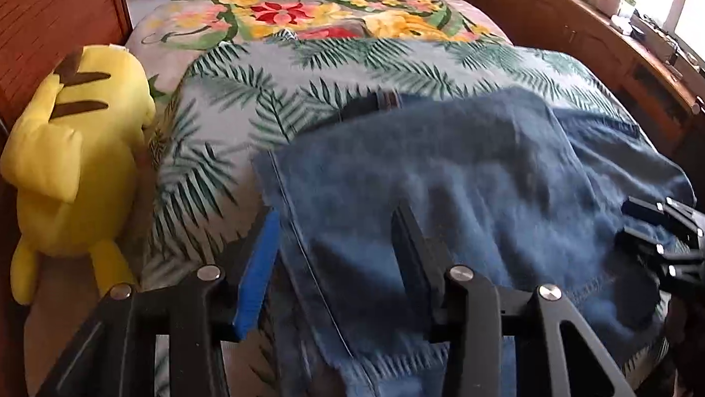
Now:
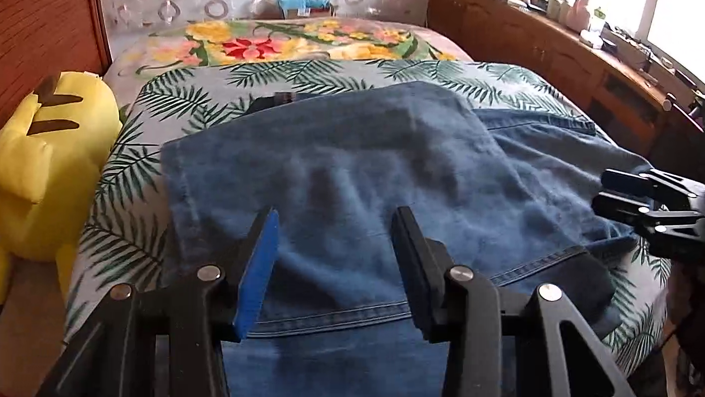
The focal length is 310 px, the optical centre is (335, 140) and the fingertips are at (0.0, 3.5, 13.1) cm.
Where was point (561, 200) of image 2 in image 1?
[617, 207]
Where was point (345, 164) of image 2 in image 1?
[459, 179]
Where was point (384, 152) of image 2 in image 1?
[492, 165]
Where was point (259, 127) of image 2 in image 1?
[372, 138]
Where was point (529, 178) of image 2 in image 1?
[594, 184]
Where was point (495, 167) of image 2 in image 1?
[575, 178]
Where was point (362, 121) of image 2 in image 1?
[473, 132]
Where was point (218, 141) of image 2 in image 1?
[325, 156]
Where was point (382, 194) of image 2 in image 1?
[492, 210]
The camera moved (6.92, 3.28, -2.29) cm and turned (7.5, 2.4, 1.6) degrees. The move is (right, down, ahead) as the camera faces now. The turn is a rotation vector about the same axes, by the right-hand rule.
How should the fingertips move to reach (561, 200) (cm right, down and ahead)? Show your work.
Same point in image 1: (617, 207)
Lens distortion: too large to triangulate
Depth by eye ≈ 23.5 cm
Right of the camera ≈ 21.8 cm
Down from the camera ≈ 5.8 cm
Offset = (right, down, depth) - fingertips = (21.8, 5.8, 23.5) - (0.0, 3.5, 13.1) = (21.8, 2.3, 10.4) cm
Between the fingers? no
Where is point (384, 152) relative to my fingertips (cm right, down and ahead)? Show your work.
Same point in image 1: (492, 165)
Lens distortion: too large to triangulate
Depth by eye ≈ 22.4 cm
Right of the camera = (x - centre x) * depth / focal length = (384 - 335) * 22.4 / 310 = 3.5 cm
Down from the camera = (y - centre y) * depth / focal length = (152 - 140) * 22.4 / 310 = 0.9 cm
Offset = (right, down, depth) - fingertips = (3.5, 0.9, 22.4) - (0.0, 3.5, 13.1) = (3.5, -2.6, 9.3) cm
Between the fingers? no
